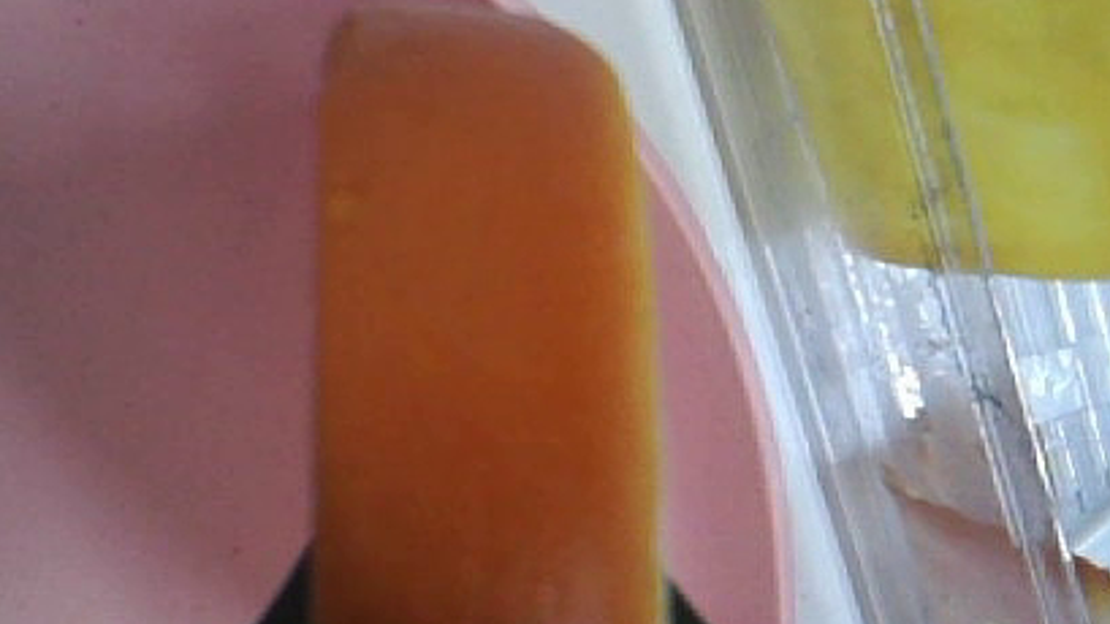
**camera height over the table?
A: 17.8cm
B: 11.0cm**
A

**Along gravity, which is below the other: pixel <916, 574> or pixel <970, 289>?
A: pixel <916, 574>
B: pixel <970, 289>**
A

